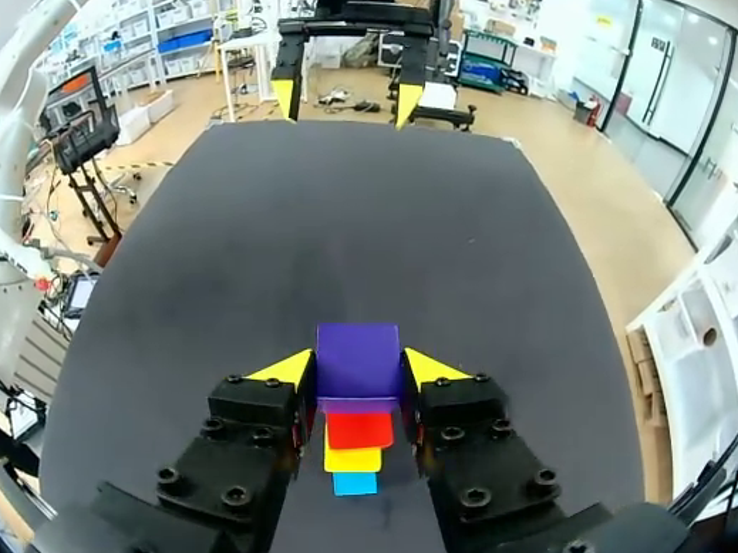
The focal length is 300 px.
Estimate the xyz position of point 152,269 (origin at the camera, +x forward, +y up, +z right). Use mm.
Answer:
(306, 1, -270)

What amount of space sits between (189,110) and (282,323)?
3.139m

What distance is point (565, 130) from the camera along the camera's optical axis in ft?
8.838

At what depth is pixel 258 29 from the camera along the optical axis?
5.149 feet

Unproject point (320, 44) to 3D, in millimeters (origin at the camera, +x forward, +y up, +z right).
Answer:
(2954, 2927, -626)

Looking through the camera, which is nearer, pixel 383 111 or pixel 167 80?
pixel 383 111

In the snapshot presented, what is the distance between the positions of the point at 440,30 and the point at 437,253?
2.275 meters

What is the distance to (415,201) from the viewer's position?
0.410 metres

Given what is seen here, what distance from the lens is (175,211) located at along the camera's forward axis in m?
0.369

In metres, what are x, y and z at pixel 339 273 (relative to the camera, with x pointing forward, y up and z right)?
(0.328, 0.003, -0.033)

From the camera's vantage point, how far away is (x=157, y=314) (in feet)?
0.892

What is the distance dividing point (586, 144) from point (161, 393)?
3.903m

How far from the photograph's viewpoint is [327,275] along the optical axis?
12.82 inches

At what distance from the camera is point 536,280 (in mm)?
338

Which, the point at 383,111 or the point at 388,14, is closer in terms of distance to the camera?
the point at 388,14

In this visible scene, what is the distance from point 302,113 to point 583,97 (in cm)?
438.7

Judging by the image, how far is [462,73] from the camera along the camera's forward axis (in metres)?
3.098

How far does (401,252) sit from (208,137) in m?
0.463

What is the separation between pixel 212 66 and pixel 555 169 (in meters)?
4.367

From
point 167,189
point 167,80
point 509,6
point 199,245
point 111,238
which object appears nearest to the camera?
point 199,245

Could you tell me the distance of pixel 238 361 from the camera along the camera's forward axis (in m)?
0.257

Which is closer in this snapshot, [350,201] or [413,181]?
[350,201]

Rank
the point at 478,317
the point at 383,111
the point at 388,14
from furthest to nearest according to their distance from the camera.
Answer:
1. the point at 383,111
2. the point at 478,317
3. the point at 388,14
